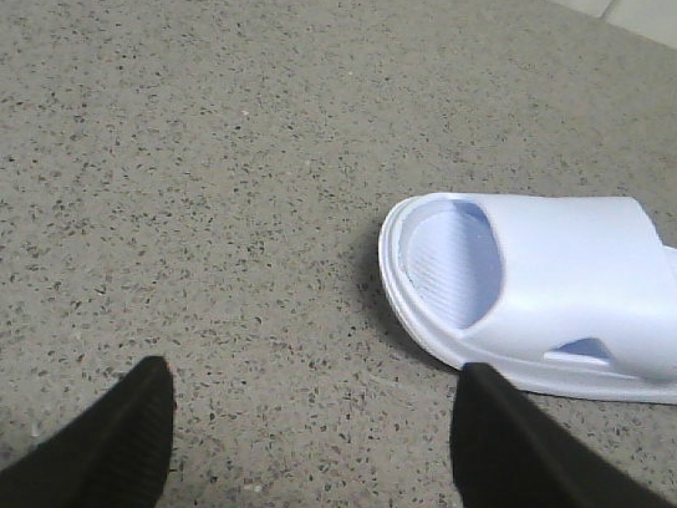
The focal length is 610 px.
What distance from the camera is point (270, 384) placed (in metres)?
0.24

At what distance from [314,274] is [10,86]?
165mm

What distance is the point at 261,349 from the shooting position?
24.9 centimetres

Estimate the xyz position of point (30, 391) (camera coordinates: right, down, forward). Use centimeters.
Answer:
(-10.5, 4.7, 21.0)

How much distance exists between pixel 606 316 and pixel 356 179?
13.6cm

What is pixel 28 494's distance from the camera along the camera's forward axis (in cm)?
6.9

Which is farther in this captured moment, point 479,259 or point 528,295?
point 479,259

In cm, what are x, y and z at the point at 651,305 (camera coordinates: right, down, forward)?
(13.0, 2.1, 26.2)

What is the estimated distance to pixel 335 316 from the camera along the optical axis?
270 millimetres

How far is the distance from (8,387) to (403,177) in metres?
0.21

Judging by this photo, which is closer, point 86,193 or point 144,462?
point 144,462

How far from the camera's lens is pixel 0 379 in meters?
0.21

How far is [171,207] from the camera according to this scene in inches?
10.68

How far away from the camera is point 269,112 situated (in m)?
0.33

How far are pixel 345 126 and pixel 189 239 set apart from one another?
0.12m

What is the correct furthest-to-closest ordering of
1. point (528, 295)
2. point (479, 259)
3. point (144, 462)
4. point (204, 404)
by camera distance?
point (479, 259)
point (528, 295)
point (204, 404)
point (144, 462)

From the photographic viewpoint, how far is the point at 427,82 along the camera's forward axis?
1.294 feet

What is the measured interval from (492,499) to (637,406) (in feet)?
0.78

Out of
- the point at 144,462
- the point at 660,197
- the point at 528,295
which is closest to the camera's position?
the point at 144,462

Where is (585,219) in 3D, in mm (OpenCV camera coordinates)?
(114, -16, 288)

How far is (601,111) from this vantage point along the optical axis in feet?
1.47

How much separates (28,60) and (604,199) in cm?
28.8

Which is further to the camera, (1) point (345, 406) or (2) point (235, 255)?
(2) point (235, 255)
